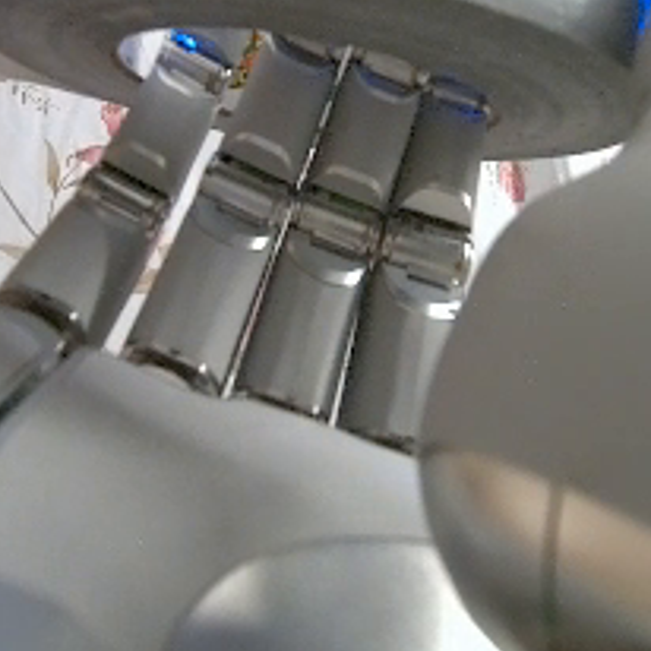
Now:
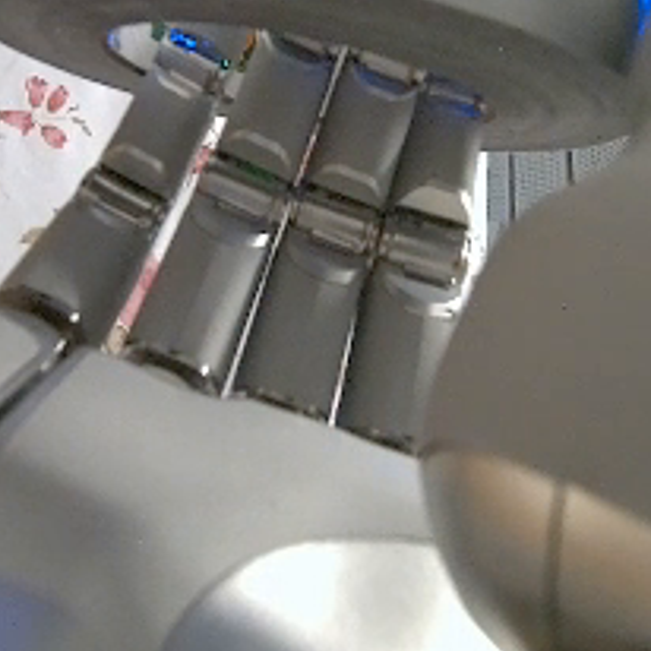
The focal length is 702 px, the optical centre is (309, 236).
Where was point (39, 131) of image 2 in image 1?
hidden
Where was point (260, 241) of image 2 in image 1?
moved
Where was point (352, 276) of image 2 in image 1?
moved
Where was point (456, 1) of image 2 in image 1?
moved
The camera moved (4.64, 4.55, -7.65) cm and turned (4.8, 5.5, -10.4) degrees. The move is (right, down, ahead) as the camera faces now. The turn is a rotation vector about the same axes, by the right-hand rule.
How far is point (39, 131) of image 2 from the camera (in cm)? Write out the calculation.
Same point in image 1: hidden, so can't triangulate
Depth by eye ~ 57.7 cm
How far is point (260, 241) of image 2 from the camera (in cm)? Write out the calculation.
Same point in image 1: it moved, so can't triangulate
Depth by eye ~ 11.6 cm
